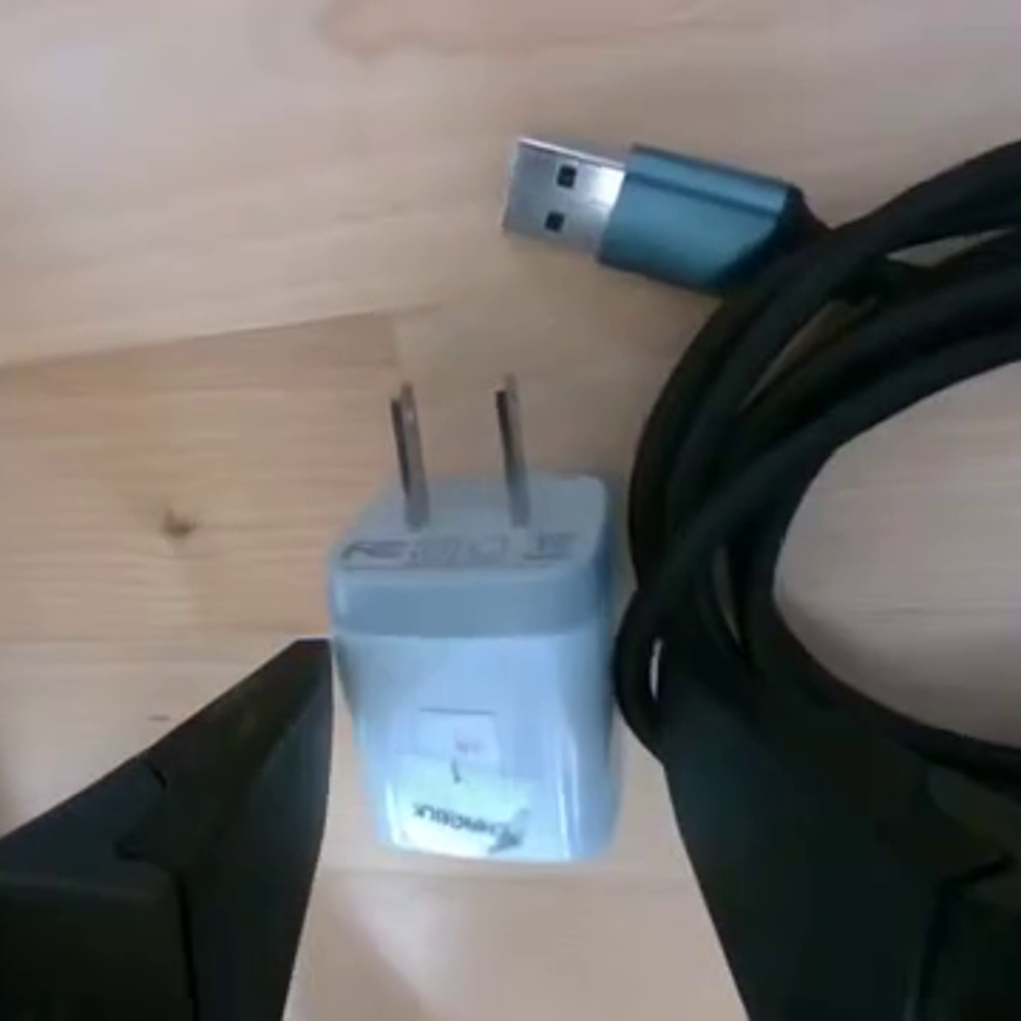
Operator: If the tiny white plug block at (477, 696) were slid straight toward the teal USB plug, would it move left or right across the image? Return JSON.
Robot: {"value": "right"}
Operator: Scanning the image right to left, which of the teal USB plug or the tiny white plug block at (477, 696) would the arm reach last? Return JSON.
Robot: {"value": "the tiny white plug block"}
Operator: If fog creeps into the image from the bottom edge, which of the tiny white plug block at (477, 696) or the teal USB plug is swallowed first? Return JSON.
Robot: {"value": "the tiny white plug block"}
